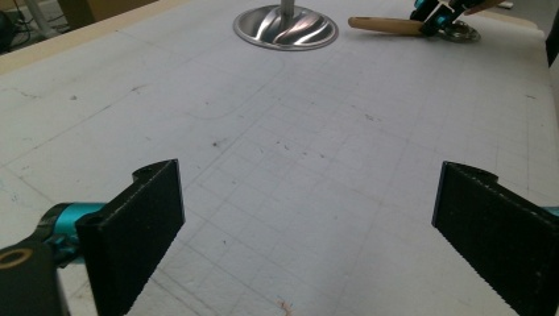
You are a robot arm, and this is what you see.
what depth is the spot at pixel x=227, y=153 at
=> I'd say 23.7 cm.
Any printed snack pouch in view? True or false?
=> false
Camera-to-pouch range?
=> I don't see the pouch anywhere in the frame.
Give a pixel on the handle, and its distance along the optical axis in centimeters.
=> x=385, y=24, 39.0 cm
